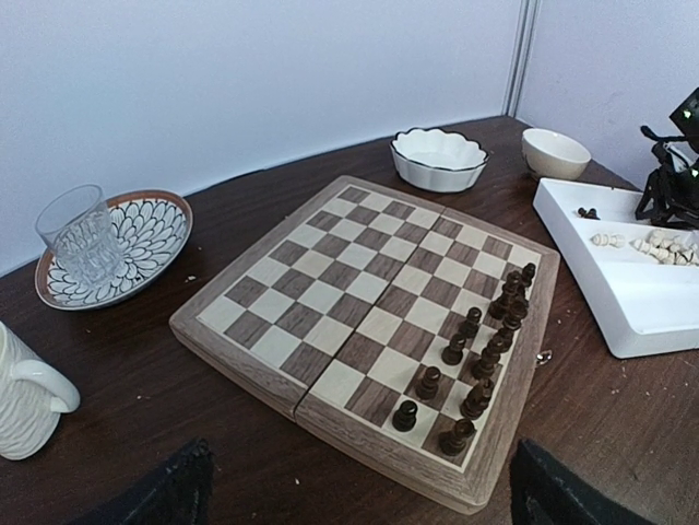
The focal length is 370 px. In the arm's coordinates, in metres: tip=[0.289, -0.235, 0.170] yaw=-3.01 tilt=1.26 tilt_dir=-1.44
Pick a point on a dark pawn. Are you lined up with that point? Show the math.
Dark pawn: at (406, 415)
Spot straight below the gripper: below the image
Gap right in the image ≈ 0.031 m
Gap up in the image ≈ 0.073 m
Image right, in the arm's axes = (cos(yaw), sin(yaw)) = (cos(-3.01), sin(-3.01)) = (-0.991, -0.131)
Image up, in the arm's axes = (-sin(yaw), cos(yaw)) = (0.131, -0.991)
Move = gap right × image right + gap up × image up = 0.031 × (-0.991, -0.131) + 0.073 × (0.131, -0.991) = (-0.021, -0.076) m
Goal = tip + move = (0.289, -0.235) + (-0.021, -0.076) = (0.268, -0.311) m
Distance to move = √((-0.021)² + (-0.076)²) = 0.079 m
Lined up (within 0.02 m)? 0.079 ≥ 0.02, so no
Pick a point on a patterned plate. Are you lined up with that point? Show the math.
Patterned plate: at (151, 221)
Spot straight below the gripper: below the image
Gap right in the image ≈ -0.266 m
Gap up in the image ≈ 0.312 m
Image right, in the arm's axes = (cos(yaw), sin(yaw)) = (cos(-3.01), sin(-3.01)) = (-0.991, -0.131)
Image up, in the arm's axes = (-sin(yaw), cos(yaw)) = (0.131, -0.991)
Move = gap right × image right + gap up × image up = -0.266 × (-0.991, -0.131) + 0.312 × (0.131, -0.991) = (0.304, -0.274) m
Goal = tip + move = (0.289, -0.235) + (0.304, -0.274) = (0.593, -0.509) m
Distance to move = √(0.304² + (-0.274)²) = 0.409 m
Lined up (within 0.02 m)? 0.409 ≥ 0.02, so no
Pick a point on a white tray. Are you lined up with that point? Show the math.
White tray: at (641, 300)
Spot straight below the gripper: below the image
Gap right in the image ≈ 0.331 m
Gap up in the image ≈ 0.204 m
Image right, in the arm's axes = (cos(yaw), sin(yaw)) = (cos(-3.01), sin(-3.01)) = (-0.991, -0.131)
Image up, in the arm's axes = (-sin(yaw), cos(yaw)) = (0.131, -0.991)
Move = gap right × image right + gap up × image up = 0.331 × (-0.991, -0.131) + 0.204 × (0.131, -0.991) = (-0.301, -0.246) m
Goal = tip + move = (0.289, -0.235) + (-0.301, -0.246) = (-0.012, -0.481) m
Distance to move = √((-0.301)² + (-0.246)²) = 0.389 m
Lined up (within 0.02 m)? 0.389 ≥ 0.02, so no
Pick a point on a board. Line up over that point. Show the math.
Board: at (329, 319)
Spot straight below the gripper: below the image
Gap right in the image ≈ -0.026 m
Gap up in the image ≈ 0.161 m
Image right, in the arm's axes = (cos(yaw), sin(yaw)) = (cos(-3.01), sin(-3.01)) = (-0.991, -0.131)
Image up, in the arm's axes = (-sin(yaw), cos(yaw)) = (0.131, -0.991)
Move = gap right × image right + gap up × image up = -0.026 × (-0.991, -0.131) + 0.161 × (0.131, -0.991) = (0.047, -0.156) m
Goal = tip + move = (0.289, -0.235) + (0.047, -0.156) = (0.336, -0.391) m
Distance to move = √(0.047² + (-0.156)²) = 0.163 m
Lined up already (within 0.02 m)? 0.163 ≥ 0.02, so no
